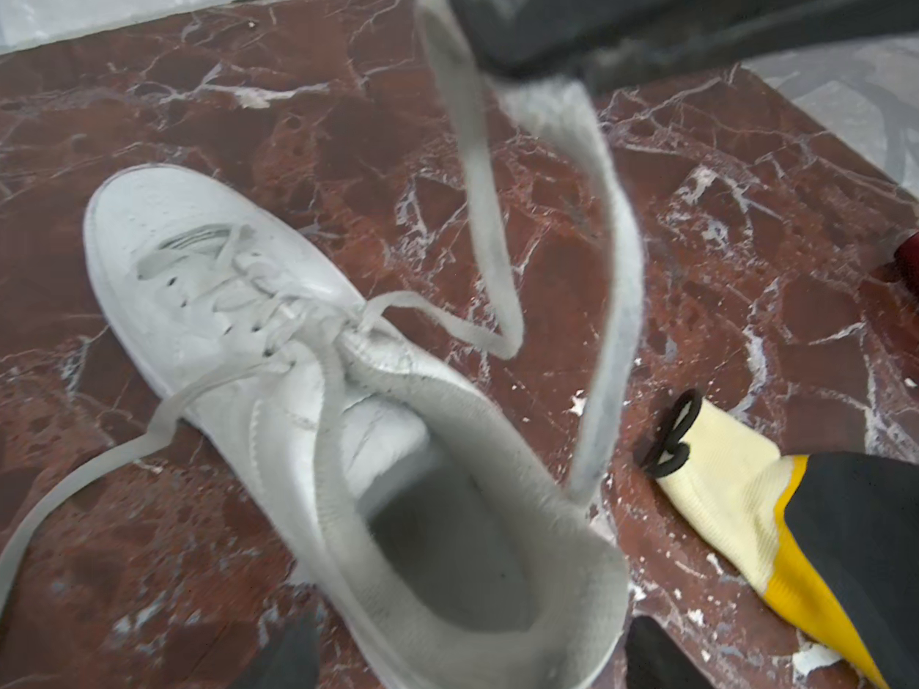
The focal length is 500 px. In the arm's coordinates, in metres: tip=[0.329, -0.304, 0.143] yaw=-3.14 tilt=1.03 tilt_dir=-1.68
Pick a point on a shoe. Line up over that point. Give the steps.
Shoe: pixel (338, 459)
Where the gripper would land: (440, 659)
Error right in the picture ≈ -0.031 m
Error up in the picture ≈ 0.046 m
Picture right, in the arm's axes = (cos(yaw), sin(yaw)) = (cos(-3.14), sin(-3.14)) = (-1.000, -0.002)
Picture up, in the arm's axes = (-sin(yaw), cos(yaw)) = (0.002, -1.000)
Move = error right × picture right + error up × picture up = -0.031 × (-1.000, -0.002) + 0.046 × (0.002, -1.000) = (0.031, -0.046) m
Target = tip + move = (0.329, -0.304) + (0.031, -0.046) = (0.360, -0.350) m
Length of the move = √(0.031² + (-0.046)²) = 0.055 m
Already lined up (within 0.02 m)? 0.055 ≥ 0.02, so no
